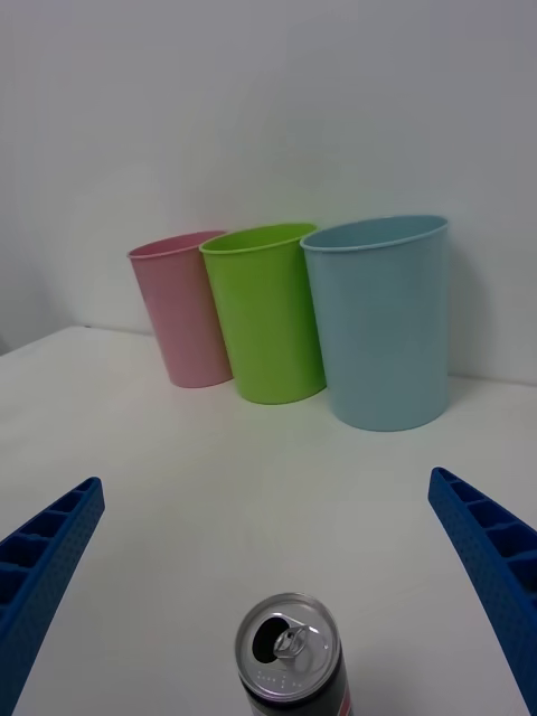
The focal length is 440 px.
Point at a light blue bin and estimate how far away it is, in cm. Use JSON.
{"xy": [380, 326], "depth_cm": 46.3}
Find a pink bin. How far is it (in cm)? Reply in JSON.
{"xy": [185, 313], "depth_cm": 66.0}
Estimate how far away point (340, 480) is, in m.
0.46
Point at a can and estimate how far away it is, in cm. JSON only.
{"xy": [292, 667], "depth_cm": 20.3}
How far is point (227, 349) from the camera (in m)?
0.64
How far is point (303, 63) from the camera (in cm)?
54.4
